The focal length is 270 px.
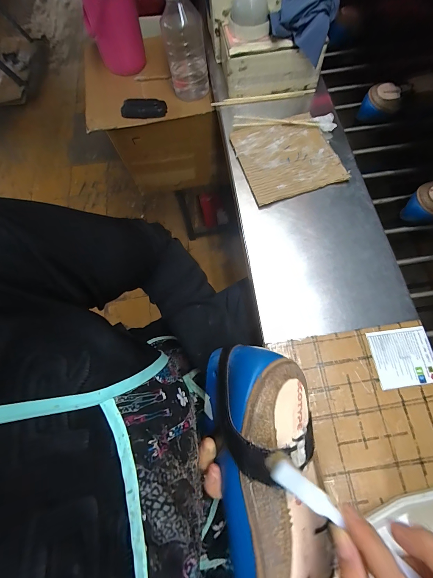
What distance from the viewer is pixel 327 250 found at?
0.441 metres

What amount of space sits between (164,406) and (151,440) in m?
0.029

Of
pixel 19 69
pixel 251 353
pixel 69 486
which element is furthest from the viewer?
pixel 19 69

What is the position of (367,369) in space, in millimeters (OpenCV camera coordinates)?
(211, 111, 378)

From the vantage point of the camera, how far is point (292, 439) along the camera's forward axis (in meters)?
0.212

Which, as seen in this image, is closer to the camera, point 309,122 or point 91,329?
point 91,329

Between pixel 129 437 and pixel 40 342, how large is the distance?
0.267 ft

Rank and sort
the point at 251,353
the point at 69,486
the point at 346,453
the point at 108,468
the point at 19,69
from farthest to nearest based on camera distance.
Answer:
the point at 19,69 > the point at 346,453 > the point at 251,353 > the point at 108,468 > the point at 69,486

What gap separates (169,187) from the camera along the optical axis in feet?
3.051

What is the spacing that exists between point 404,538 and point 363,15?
0.880 metres

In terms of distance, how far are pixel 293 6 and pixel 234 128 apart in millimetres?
224

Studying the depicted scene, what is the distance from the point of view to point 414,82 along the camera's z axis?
522 mm

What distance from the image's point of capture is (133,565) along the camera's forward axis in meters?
0.168

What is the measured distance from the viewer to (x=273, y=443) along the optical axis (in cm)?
20.3

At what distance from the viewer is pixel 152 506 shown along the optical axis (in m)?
0.187

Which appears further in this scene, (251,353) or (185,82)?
(185,82)

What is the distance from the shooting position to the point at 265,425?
0.661 feet

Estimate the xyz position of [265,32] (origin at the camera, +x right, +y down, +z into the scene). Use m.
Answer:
(0.095, -0.486, 0.482)

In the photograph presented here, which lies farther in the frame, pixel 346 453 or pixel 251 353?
pixel 346 453

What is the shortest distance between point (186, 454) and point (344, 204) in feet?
1.465

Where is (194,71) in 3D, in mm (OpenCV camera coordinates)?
(-52, -542, 651)

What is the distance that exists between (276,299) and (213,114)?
54.1 cm

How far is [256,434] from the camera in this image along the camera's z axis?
0.672ft
